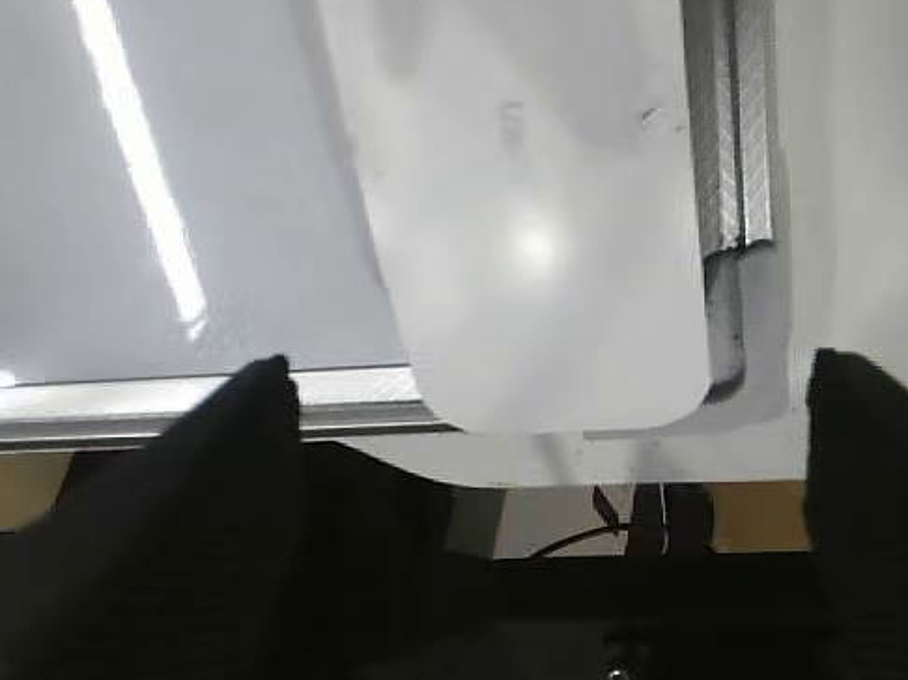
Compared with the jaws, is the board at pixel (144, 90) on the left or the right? left
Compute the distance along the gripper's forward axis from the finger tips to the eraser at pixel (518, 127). ~5.9 centimeters
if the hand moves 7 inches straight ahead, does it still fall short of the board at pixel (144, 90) no
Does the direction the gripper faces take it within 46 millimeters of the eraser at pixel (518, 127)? yes
